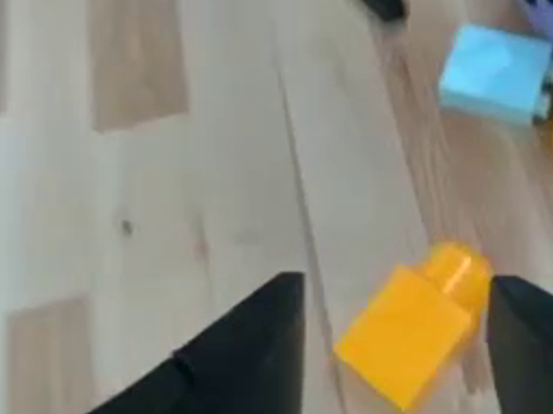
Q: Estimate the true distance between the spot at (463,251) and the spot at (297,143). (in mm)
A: Around 93 millimeters.
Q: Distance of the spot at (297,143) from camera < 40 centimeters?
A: Yes.
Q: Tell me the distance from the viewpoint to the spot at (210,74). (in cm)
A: Around 32.4 centimeters.
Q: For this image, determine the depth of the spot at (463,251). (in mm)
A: Around 239 millimeters.
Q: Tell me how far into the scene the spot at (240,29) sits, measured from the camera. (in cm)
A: Around 33.0 centimeters.
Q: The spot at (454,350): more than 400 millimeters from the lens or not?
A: No.
